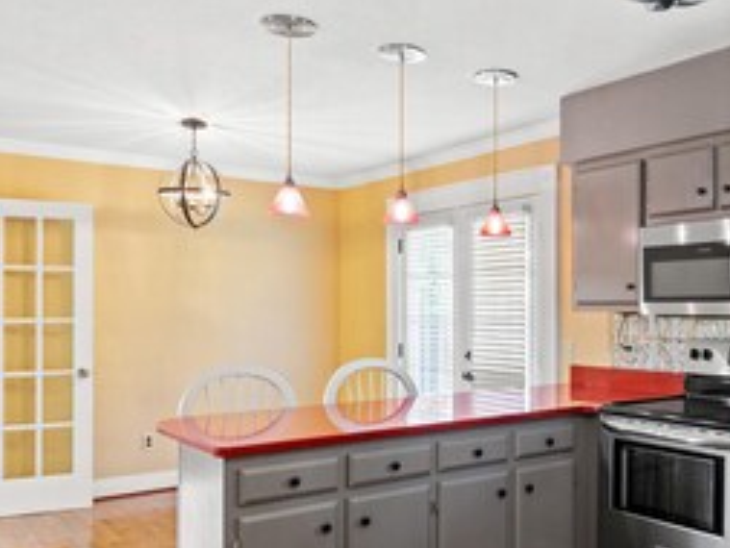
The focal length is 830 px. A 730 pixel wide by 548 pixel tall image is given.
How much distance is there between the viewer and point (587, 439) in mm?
3596

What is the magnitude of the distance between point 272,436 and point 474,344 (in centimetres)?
278

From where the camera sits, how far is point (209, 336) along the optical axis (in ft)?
22.2

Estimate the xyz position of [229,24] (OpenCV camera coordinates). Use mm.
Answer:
(-497, -991, 3621)

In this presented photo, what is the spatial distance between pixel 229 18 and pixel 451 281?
270cm

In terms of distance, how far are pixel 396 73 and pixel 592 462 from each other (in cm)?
207

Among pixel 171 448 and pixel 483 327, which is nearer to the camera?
pixel 483 327

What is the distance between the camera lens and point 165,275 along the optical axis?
6.66 metres

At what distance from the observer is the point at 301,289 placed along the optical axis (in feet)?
23.5

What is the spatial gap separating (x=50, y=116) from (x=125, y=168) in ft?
3.60

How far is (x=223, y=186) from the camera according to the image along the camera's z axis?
22.2ft

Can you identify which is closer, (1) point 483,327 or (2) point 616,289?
(2) point 616,289

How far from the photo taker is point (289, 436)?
9.63ft

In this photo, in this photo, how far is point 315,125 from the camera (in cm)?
534

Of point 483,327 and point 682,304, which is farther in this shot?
point 483,327

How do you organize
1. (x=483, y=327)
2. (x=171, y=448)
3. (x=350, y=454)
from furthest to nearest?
(x=171, y=448), (x=483, y=327), (x=350, y=454)

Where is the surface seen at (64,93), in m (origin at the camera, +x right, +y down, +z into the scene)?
(-1.47, -0.92, 4.87)

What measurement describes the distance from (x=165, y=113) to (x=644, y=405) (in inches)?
127

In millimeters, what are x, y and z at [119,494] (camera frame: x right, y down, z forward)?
(-1644, 1571, 6414)

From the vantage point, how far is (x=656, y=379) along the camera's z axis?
396 centimetres

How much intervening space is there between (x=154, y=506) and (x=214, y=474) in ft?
11.3

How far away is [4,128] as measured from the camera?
584 centimetres

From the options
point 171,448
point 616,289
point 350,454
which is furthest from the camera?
point 171,448
